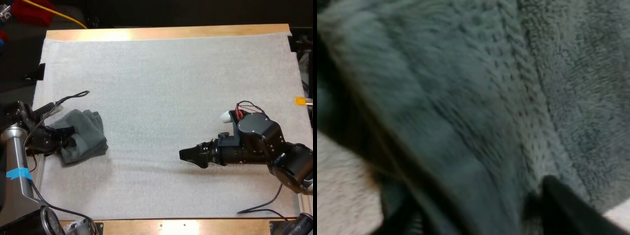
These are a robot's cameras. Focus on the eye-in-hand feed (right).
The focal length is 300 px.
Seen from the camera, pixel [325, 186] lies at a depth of 193 millimeters.
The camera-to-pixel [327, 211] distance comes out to 198 millimeters.
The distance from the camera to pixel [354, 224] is 207 millimeters.
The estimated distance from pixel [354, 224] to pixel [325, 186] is 35 millimeters.
